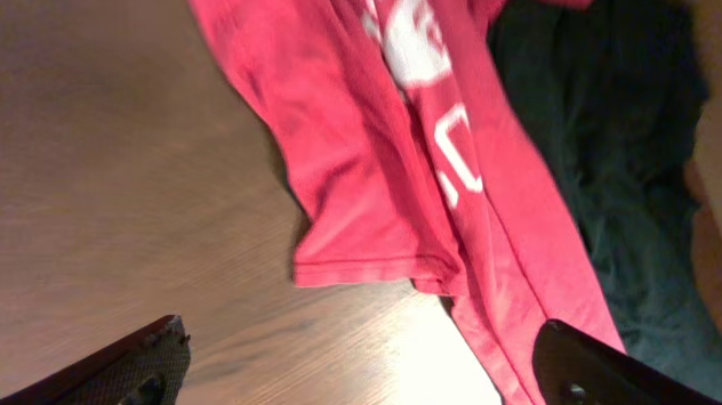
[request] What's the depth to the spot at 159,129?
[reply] Approximately 21.6 cm.
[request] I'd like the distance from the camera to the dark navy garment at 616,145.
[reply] It's roughly 30.5 cm from the lens.
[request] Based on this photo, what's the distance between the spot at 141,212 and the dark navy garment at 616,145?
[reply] approx 35.5 cm
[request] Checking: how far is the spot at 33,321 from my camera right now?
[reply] It's roughly 19.9 cm from the lens.
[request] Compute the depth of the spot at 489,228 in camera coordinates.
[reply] Roughly 25.6 cm from the viewpoint.
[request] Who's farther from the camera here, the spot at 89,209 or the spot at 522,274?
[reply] It's the spot at 522,274.
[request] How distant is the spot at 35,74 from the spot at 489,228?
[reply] Somewhere around 28.5 cm.
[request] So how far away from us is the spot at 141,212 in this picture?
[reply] The camera is 21.3 cm from the spot at 141,212.
